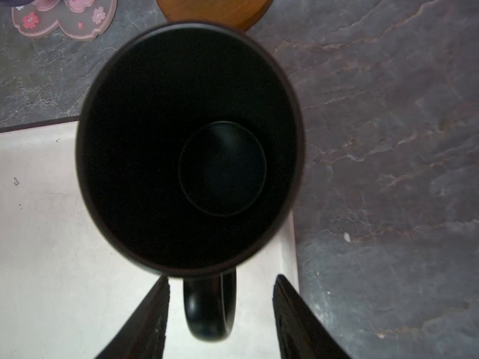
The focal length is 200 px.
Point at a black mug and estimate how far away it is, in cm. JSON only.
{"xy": [191, 139], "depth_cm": 16.0}
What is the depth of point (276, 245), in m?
0.153
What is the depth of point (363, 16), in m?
0.154
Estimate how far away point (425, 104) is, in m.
0.144
